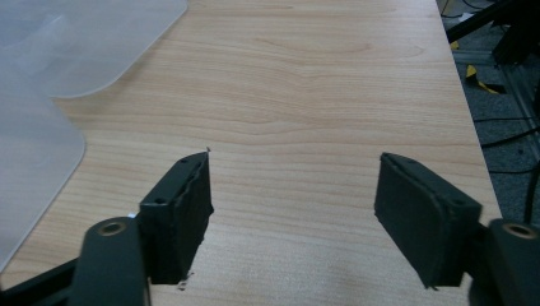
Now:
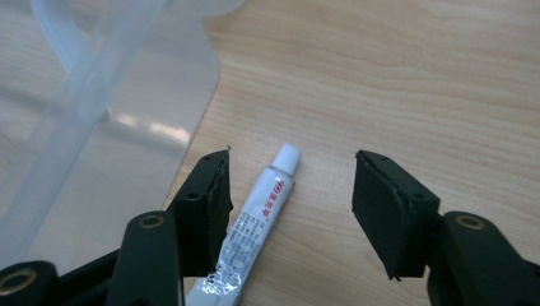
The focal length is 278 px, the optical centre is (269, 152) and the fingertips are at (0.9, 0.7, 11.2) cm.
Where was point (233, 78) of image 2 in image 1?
[99, 154]
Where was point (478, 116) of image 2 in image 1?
[356, 158]
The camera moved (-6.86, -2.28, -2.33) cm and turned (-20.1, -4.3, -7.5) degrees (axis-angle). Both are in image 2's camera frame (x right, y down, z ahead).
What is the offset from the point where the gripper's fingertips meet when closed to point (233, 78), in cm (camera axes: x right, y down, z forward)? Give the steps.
Match in image 1: (99, 154)
Lens distortion: small
Without the rotation = (99, 154) rotated by (20.1, 4.3, 7.5) degrees = (123, 33)
Parallax in x = 123 - 233 = -110 px
Pixels from centre = 123 - 269 = -146 px
Depth = (focal length × move right - pixels from centre × move ahead) / parallax = (278 × (-6.86) - (-146) × (-2.33)) / (-110) = (-1907.08 - 340.18) / (-110) = -2247.26 / (-110) = 20.4 cm
Right of the camera = (x - centre x) × depth / focal length = (233 - 269) × 20.4 / 278 = -2.6 cm
Down from the camera = (y - centre y) × depth / focal length = (78 - 152) × 20.4 / 278 = -5.4 cm
Offset = (right, down, depth) - fingertips = (-2.6, -5.4, 20.4) - (0.9, 0.7, 11.2) = (-3.5, -6.1, 9.2) cm
Would closing now pinch that exact spot? no
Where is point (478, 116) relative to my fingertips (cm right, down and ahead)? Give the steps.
Match in image 1: (356, 158)
Lens distortion: small
Without the rotation = (356, 158) rotated by (20.1, 4.3, 7.5) degrees = (390, 70)
Parallax in x = 390 - 478 = -88 px
Pixels from centre = 390 - 269 = 121 px
Depth = (focal length × move right - pixels from centre × move ahead) / parallax = (278 × (-6.86) - 121 × (-2.33)) / (-88) = (-1907.08 - (-281.93)) / (-88) = -1625.15 / (-88) = 18.5 cm
Right of the camera ≈ 14.1 cm
Down from the camera ≈ -2.4 cm
Offset = (right, down, depth) - fingertips = (14.1, -2.4, 18.5) - (0.9, 0.7, 11.2) = (13.2, -3.1, 7.3) cm
Would closing now pinch that exact spot? no
